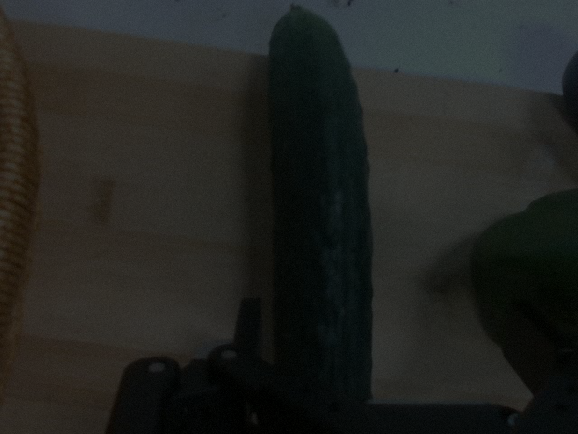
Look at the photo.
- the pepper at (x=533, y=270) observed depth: 18.6 centimeters.
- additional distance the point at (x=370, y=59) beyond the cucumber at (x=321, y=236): 8.1 centimeters.
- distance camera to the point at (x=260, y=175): 24.2 centimeters.
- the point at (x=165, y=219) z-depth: 23.5 centimeters.
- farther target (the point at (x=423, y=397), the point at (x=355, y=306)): The point at (x=423, y=397).
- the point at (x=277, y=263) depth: 19.8 centimeters.
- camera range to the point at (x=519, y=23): 27.3 centimeters.
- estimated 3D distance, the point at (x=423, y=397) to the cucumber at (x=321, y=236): 9.1 centimeters.
